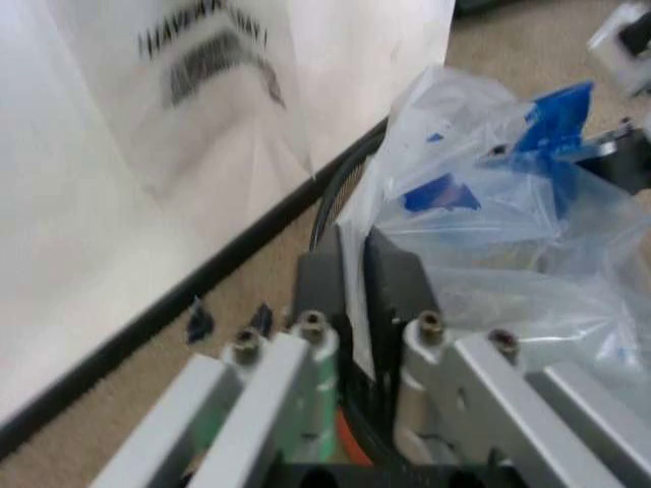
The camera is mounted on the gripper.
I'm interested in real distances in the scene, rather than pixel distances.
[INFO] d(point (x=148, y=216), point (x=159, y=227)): 0.024 meters
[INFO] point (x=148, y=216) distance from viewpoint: 0.454 meters
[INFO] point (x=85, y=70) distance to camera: 0.315 meters
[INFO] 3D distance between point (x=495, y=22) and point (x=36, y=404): 1.195 meters
